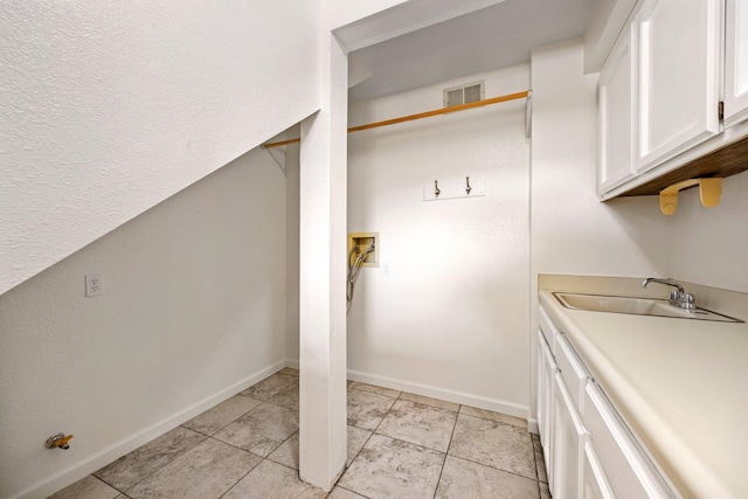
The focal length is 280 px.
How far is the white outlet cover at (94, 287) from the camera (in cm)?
149.4
